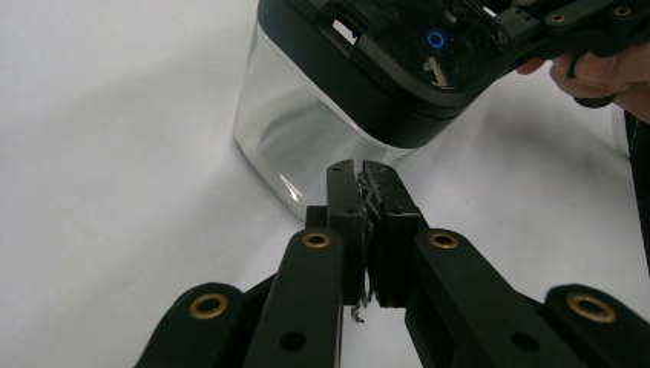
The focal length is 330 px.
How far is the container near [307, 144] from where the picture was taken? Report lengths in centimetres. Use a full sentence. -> The estimated depth of the container near [307, 144] from the camera is 12.7 centimetres.
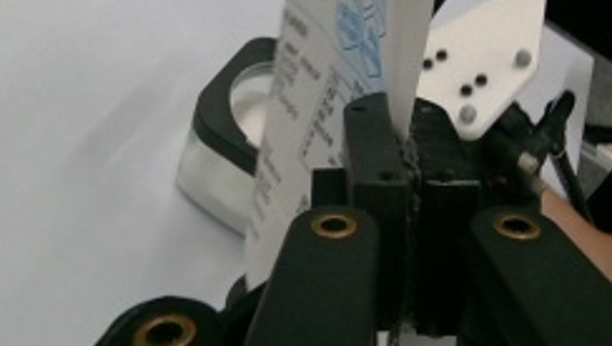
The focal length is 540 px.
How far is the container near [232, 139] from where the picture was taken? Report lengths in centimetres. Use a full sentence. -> The estimated depth of the container near [232, 139] from the camera is 25.5 centimetres.
